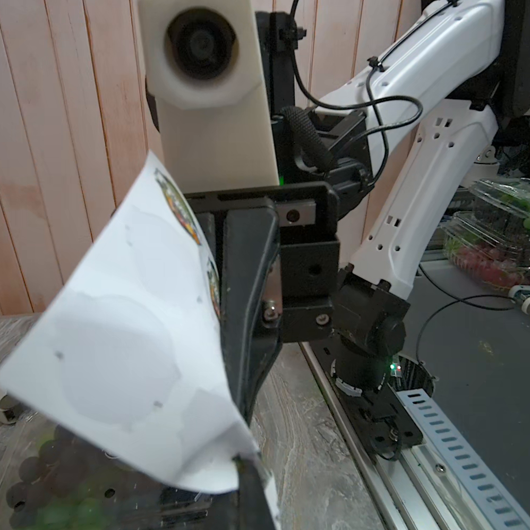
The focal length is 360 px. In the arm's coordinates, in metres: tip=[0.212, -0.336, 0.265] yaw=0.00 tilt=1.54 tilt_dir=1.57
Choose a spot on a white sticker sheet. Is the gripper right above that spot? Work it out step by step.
White sticker sheet: pixel (125, 341)
Spot straight below the gripper: (239, 483)
Gap right in the image ≈ -0.017 m
Gap up in the image ≈ -0.010 m, after correcting for the viewing angle (in raw pixels, the point is above the landing spot)
Image right, in the arm's axes = (cos(yaw), sin(yaw)) = (cos(0.00), sin(0.00)) = (1.000, 0.000)
Image up, in the arm's axes = (-sin(yaw), cos(yaw)) = (0.000, 1.000)
Move = gap right × image right + gap up × image up = -0.017 × (1.000, 0.000) + (-0.010) × (0.000, 1.000) = (-0.017, -0.010) m
Target = tip + move = (0.212, -0.336) + (-0.017, -0.010) = (0.195, -0.346) m
Distance to move = √((-0.017)² + (-0.010)²) = 0.01972 m
Lined up (within 0.02 m)? 0.01972 < 0.02, so yes
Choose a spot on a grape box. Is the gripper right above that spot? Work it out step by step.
Grape box: pixel (53, 513)
Spot straight below the gripper: (239, 483)
Gap right in the image ≈ -0.150 m
Gap up in the image ≈ 0.100 m, after correcting for the viewing angle (in raw pixels, the point is below the landing spot)
Image right, in the arm's axes = (cos(yaw), sin(yaw)) = (cos(0.00), sin(0.00)) = (1.000, 0.000)
Image up, in the arm's axes = (-sin(yaw), cos(yaw)) = (0.000, 1.000)
Move = gap right × image right + gap up × image up = -0.150 × (1.000, 0.000) + 0.100 × (0.000, 1.000) = (-0.150, 0.100) m
Target = tip + move = (0.212, -0.336) + (-0.150, 0.100) = (0.062, -0.236) m
Distance to move = √((-0.150)² + 0.100²) = 0.180 m
Lined up (within 0.02 m)? 0.180 ≥ 0.02, so no
